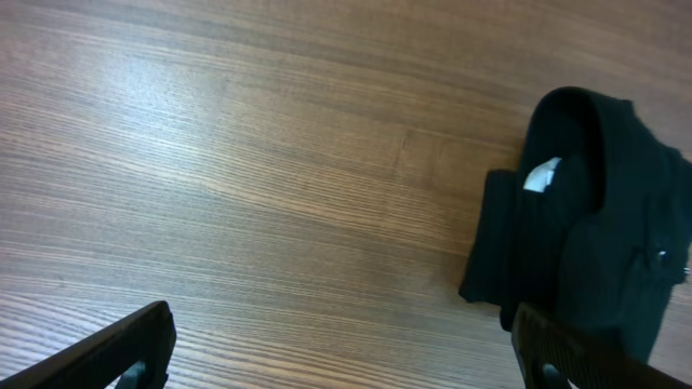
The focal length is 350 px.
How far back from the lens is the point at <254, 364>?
31.9 centimetres.

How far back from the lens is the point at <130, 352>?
7.7 centimetres.

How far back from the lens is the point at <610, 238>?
23.2 centimetres.

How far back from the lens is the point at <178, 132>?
30.1 centimetres.

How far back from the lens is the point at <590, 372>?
6.6 centimetres.

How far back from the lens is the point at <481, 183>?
33.2 centimetres.

